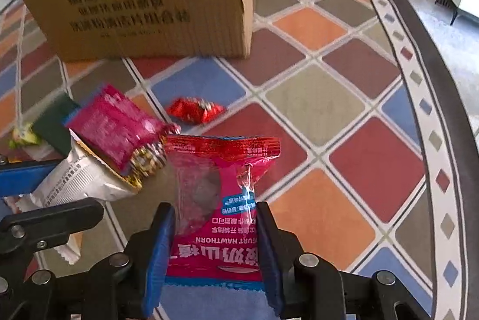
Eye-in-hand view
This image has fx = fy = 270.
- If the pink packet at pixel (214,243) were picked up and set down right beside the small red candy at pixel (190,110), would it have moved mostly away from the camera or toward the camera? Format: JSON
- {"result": "away from the camera"}
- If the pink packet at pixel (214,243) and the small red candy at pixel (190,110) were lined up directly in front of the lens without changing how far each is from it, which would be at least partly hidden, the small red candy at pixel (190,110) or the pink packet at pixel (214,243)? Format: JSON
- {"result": "the small red candy"}
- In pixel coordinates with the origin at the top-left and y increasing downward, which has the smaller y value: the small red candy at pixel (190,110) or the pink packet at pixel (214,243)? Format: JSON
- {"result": "the small red candy"}
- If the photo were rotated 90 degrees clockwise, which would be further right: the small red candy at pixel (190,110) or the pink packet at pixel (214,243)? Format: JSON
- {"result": "the small red candy"}
